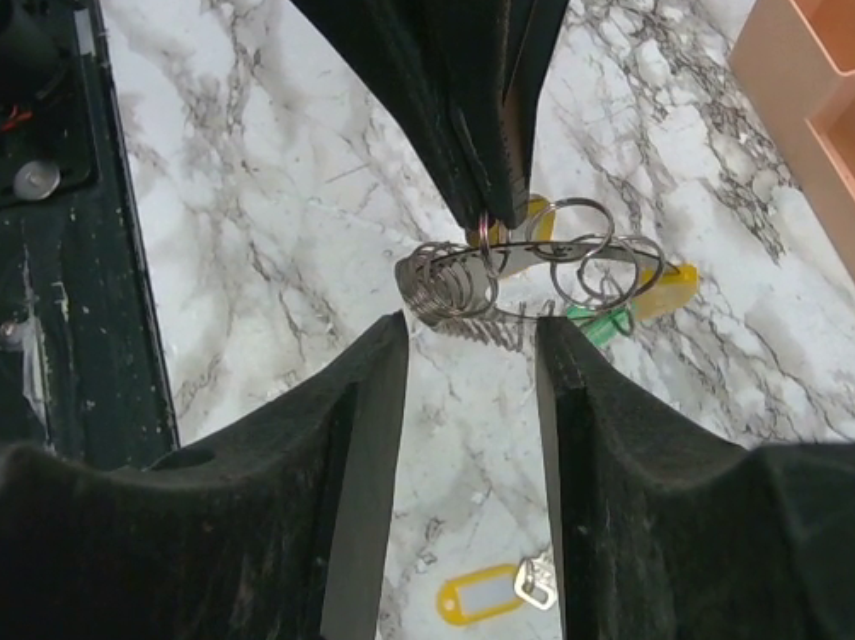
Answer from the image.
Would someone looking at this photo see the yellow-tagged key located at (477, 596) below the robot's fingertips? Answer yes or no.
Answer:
Yes
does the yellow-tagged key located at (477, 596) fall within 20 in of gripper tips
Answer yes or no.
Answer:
Yes
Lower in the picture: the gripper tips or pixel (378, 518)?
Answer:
Pixel (378, 518)
